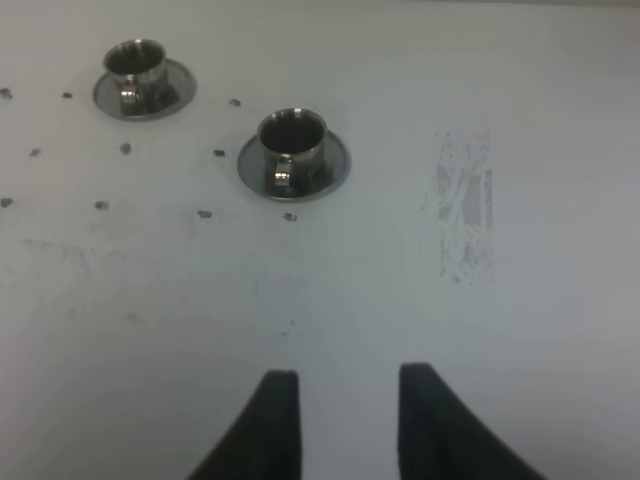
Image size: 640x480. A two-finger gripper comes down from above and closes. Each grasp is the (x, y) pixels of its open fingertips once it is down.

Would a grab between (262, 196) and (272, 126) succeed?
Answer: Yes

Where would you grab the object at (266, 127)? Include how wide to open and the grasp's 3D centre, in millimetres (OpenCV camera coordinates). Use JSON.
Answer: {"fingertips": [[242, 159], [341, 158]], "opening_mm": 85, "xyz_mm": [-22, -73, 517]}

